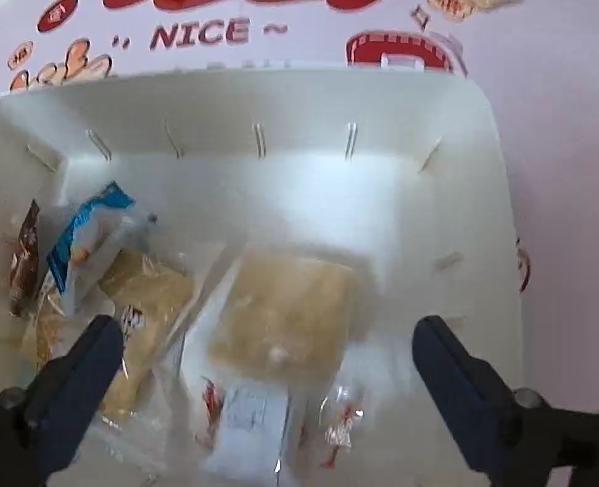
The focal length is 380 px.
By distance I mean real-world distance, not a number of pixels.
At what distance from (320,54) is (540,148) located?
0.664 feet

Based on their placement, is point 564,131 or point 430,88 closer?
point 430,88

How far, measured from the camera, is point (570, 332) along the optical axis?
22.6 cm

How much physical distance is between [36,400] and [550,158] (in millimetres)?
349

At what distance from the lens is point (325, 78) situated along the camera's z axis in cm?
18.2

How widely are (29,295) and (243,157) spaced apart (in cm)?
17.9

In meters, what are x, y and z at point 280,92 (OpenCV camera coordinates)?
(-0.009, -0.083, 0.196)

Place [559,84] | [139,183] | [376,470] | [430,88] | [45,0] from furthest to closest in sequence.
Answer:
[45,0], [559,84], [139,183], [376,470], [430,88]

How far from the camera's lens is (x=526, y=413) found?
6.6 centimetres

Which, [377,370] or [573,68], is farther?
[573,68]

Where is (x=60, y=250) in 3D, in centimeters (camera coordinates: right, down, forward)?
(-14.6, 0.7, 19.8)

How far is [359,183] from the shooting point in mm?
251

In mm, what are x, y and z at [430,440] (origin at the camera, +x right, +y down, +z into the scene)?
(85, 127, 208)

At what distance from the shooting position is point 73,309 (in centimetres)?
18.9

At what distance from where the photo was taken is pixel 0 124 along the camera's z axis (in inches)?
7.51

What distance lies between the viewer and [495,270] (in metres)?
0.17

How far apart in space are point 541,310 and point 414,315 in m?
0.10

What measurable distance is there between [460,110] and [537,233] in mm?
126

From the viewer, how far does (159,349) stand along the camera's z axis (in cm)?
20.6

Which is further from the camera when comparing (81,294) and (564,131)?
(564,131)

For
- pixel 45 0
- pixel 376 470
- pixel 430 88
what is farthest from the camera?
pixel 45 0

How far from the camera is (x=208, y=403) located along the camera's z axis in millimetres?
215

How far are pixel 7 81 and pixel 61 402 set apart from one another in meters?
0.40
